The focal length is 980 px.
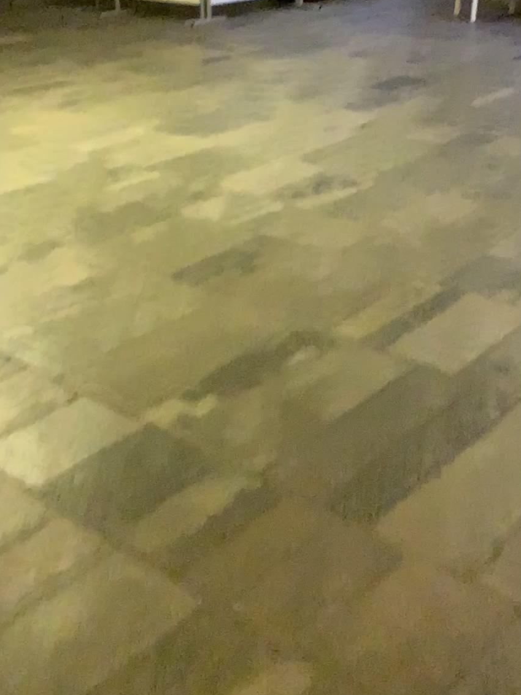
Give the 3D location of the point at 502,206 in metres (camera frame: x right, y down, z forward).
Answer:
(0.83, -0.48, 3.31)

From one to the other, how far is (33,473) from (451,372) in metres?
0.97

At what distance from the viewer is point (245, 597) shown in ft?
5.21

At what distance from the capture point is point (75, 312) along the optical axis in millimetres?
2515

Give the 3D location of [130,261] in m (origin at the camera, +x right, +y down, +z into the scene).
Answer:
(-0.38, -0.25, 2.82)

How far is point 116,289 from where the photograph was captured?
265 centimetres

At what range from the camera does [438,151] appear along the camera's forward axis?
3.91 m

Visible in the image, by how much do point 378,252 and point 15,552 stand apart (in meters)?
1.58

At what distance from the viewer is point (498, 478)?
1883 mm

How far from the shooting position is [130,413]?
2.09 m

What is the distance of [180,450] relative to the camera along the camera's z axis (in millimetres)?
1961

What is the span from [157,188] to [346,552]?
6.67ft

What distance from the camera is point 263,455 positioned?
195 cm

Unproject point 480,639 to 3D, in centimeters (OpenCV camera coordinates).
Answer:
(33, 43, 151)

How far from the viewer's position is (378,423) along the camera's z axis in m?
2.06
